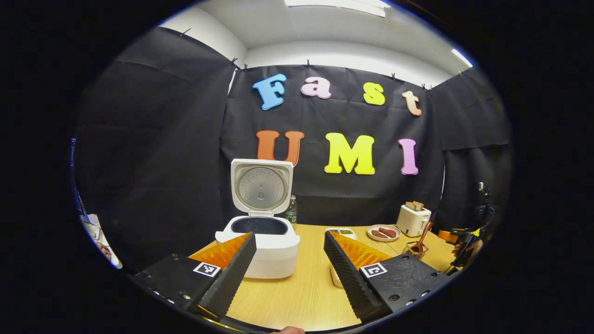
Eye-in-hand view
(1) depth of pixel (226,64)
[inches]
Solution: around 31.9 in
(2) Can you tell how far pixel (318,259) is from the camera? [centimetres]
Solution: around 47.9 cm
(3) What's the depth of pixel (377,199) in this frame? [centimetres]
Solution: around 85.9 cm
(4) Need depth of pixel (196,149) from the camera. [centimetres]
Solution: around 75.7 cm
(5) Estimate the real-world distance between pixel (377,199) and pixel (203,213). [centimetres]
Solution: around 115.8 cm
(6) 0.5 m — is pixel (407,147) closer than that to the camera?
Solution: nope
